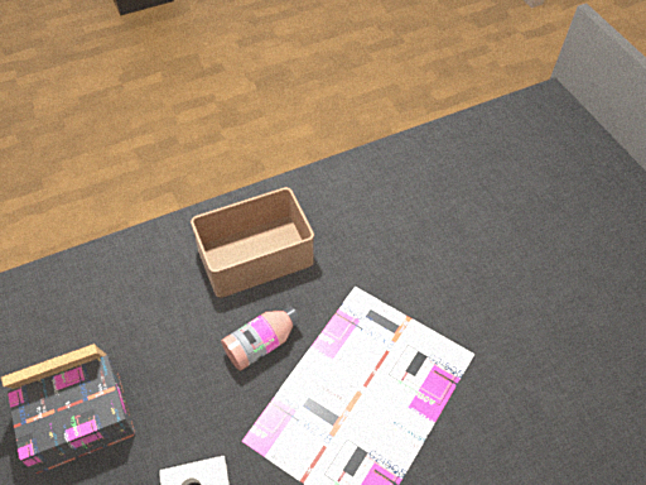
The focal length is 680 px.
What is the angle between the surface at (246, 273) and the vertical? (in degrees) 0 degrees.
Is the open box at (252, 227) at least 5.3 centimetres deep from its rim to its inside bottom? Yes.
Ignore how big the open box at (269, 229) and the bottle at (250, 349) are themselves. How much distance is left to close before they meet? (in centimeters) 6.8 centimetres.
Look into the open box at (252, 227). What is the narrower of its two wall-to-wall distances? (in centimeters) 10.4 centimetres.
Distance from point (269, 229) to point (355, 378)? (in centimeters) 29.8 centimetres.
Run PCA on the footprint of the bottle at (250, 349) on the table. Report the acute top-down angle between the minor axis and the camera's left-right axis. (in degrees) 52 degrees.
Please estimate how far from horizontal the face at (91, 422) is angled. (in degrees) 0 degrees.
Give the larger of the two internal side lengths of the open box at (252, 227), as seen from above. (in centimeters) 16.1 centimetres.
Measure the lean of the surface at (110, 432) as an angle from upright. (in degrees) 1 degree.
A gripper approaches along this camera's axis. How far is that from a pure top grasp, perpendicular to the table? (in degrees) 34 degrees.
